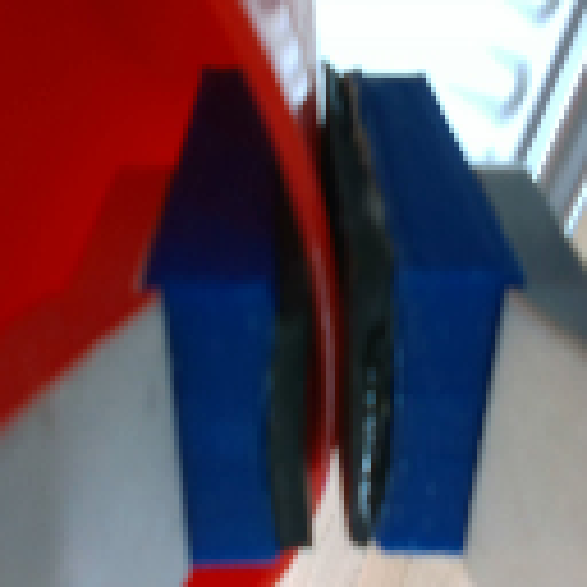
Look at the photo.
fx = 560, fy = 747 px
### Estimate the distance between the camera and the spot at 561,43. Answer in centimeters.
26.0 centimetres

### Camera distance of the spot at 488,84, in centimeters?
26.4 centimetres

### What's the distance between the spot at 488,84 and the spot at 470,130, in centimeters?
1.7 centimetres

